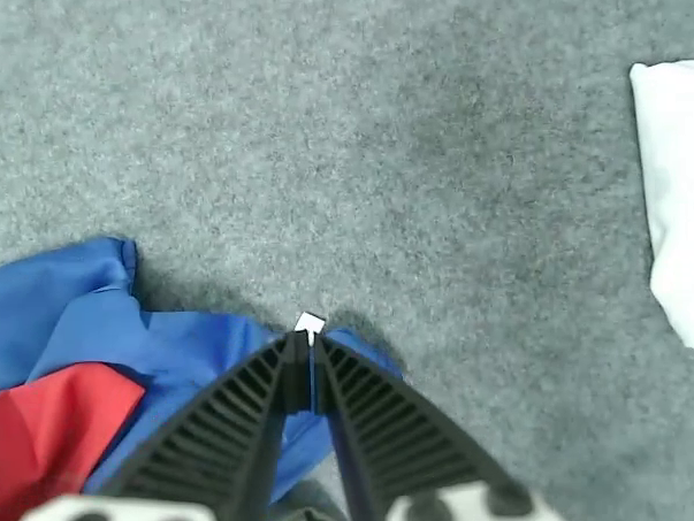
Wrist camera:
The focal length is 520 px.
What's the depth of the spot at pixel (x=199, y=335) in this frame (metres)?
0.274 m

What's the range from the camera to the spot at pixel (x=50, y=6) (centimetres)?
33.2 cm

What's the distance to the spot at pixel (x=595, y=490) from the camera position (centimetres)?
27.0 cm

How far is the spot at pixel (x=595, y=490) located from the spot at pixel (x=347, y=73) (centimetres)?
26.3 cm

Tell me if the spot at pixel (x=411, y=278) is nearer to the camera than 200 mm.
No

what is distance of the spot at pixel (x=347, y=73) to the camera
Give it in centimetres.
30.3 cm

